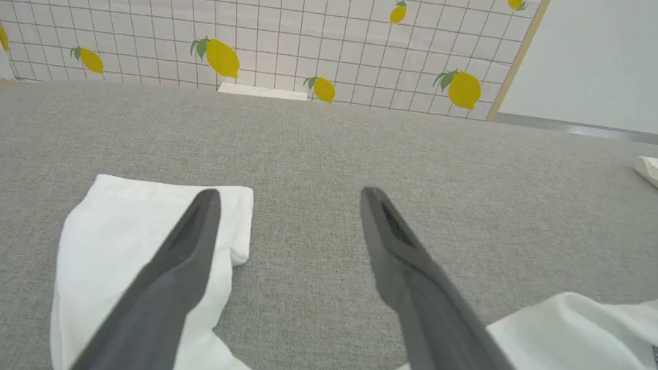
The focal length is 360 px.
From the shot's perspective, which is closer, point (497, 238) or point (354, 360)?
point (354, 360)

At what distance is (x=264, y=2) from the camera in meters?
0.757

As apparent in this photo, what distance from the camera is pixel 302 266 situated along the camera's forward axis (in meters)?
0.208

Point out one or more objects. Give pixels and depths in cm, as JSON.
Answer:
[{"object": "lemon-patterned screen", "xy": [263, 4], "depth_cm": 75.9}, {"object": "white wall", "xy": [651, 26], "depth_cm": 100.0}]

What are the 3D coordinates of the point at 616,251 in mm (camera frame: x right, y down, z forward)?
(194, 45, 267)

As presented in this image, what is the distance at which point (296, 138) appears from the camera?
31.6 cm

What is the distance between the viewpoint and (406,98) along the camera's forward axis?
0.915 meters

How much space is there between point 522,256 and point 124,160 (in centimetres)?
28.5

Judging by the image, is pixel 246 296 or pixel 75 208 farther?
pixel 75 208

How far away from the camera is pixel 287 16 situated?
2.553ft

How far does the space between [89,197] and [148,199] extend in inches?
1.62

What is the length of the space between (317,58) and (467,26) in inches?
12.94

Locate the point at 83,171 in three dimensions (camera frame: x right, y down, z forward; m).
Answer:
(-0.181, -0.010, 0.241)

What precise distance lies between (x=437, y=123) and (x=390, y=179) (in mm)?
137

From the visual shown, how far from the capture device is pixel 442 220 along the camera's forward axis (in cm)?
25.9

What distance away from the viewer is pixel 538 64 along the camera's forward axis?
1.053m

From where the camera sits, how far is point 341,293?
19.9cm

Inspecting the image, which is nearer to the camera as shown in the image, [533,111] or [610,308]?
[610,308]
